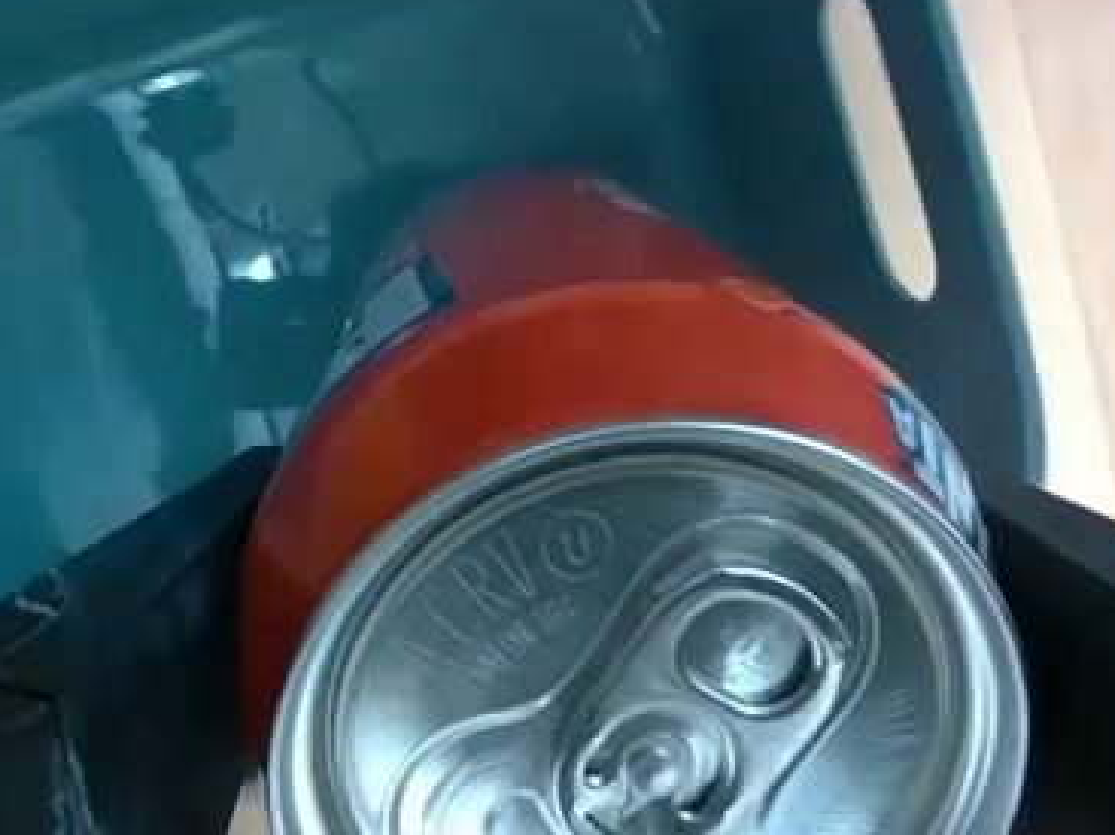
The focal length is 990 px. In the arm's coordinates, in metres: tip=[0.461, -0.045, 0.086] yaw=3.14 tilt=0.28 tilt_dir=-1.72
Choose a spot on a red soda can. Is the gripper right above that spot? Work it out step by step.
Red soda can: at (587, 548)
Going straight down, the gripper lands at: (619, 503)
Error right in the image ≈ -0.009 m
Error up in the image ≈ 0.009 m (measured parallel to the ground, though from here the point appears below the landing spot)
Image right, in the arm's axes = (cos(yaw), sin(yaw)) = (cos(3.14), sin(3.14)) = (-1.000, 0.002)
Image up, in the arm's axes = (-sin(yaw), cos(yaw)) = (-0.002, -1.000)
Move = error right × image right + error up × image up = -0.009 × (-1.000, 0.002) + 0.009 × (-0.002, -1.000) = (0.009, -0.009) m
New position = tip + move = (0.461, -0.045) + (0.009, -0.009) = (0.470, -0.054) m
Distance to move = √(0.009² + (-0.009)²) = 0.013 m
Lined up (within 0.02 m)? 0.013 < 0.02, so yes
